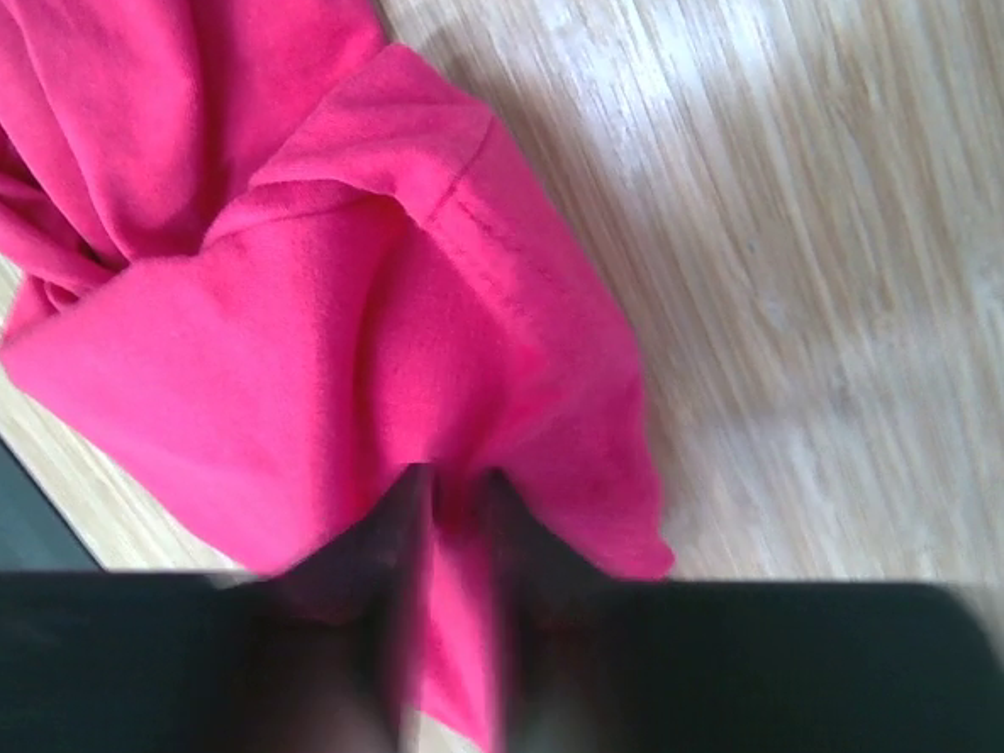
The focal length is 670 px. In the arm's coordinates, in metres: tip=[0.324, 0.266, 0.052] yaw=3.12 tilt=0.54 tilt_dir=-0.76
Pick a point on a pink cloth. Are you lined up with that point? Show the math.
Pink cloth: at (309, 280)
Where the gripper would land: (451, 477)
Offset right in the picture ≈ -0.029 m
Offset up in the picture ≈ 0.043 m
Picture right, in the arm's axes = (cos(yaw), sin(yaw)) = (cos(3.12), sin(3.12)) = (-1.000, 0.022)
Picture up, in the arm's axes = (-sin(yaw), cos(yaw)) = (-0.022, -1.000)
Move = offset right × picture right + offset up × picture up = -0.029 × (-1.000, 0.022) + 0.043 × (-0.022, -1.000) = (0.028, -0.044) m
New position = tip + move = (0.324, 0.266) + (0.028, -0.044) = (0.352, 0.222) m
Distance to move = √(0.028² + (-0.044)²) = 0.052 m
Lined up (within 0.02 m)? 0.052 ≥ 0.02, so no
